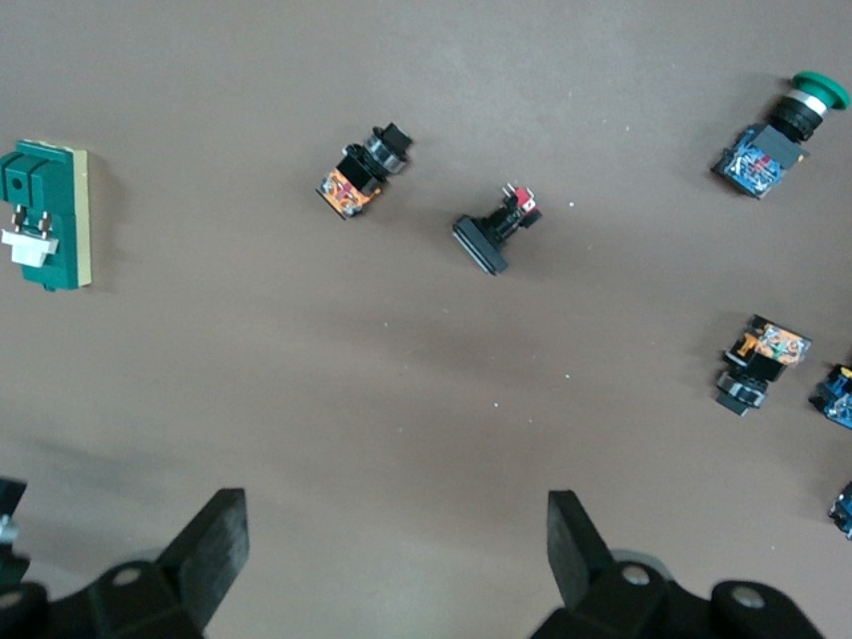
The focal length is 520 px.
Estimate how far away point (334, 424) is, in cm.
49.1
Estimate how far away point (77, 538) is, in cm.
58.6
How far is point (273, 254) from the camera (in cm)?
44.3
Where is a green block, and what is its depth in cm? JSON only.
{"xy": [43, 176], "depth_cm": 39.9}
